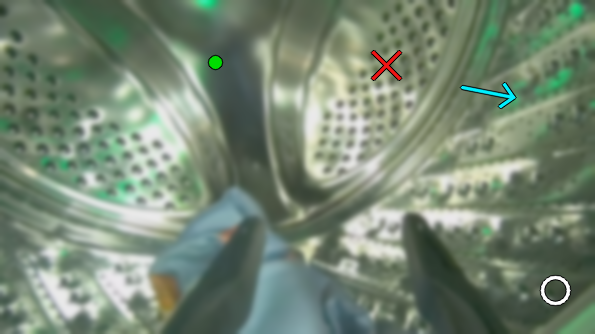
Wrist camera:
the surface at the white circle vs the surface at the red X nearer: The surface at the white circle
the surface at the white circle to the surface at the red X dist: 24.0 cm
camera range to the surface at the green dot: 31.4 cm
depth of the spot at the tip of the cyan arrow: 28.5 cm
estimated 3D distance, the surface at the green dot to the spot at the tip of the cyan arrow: 26.3 cm
